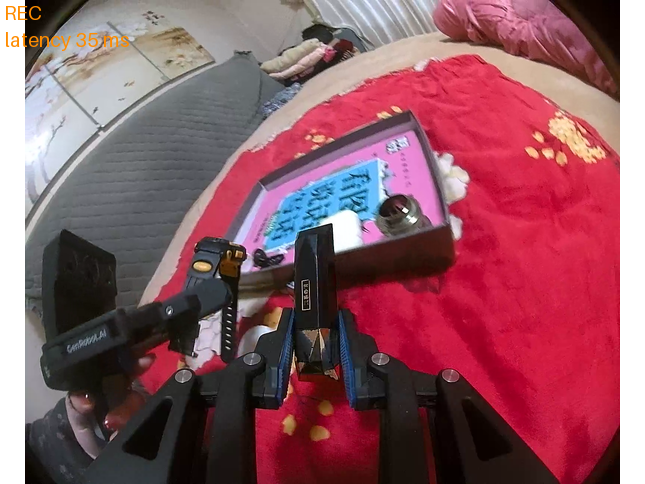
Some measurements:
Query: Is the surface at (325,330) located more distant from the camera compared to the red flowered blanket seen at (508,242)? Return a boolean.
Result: False
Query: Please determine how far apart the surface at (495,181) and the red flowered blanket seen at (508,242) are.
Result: 6.9 centimeters.
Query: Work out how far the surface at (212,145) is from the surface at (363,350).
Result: 116.3 centimeters.
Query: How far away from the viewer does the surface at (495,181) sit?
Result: 15.4 centimeters.
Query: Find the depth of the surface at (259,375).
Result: 7.2 centimeters.
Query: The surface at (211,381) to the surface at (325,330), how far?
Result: 5.5 centimeters.
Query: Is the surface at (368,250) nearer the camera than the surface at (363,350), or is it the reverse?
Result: The surface at (363,350).
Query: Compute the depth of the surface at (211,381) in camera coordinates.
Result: 6.6 centimeters.
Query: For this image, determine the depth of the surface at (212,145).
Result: 94.3 centimeters.
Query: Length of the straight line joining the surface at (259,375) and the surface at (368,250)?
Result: 11.2 centimeters.
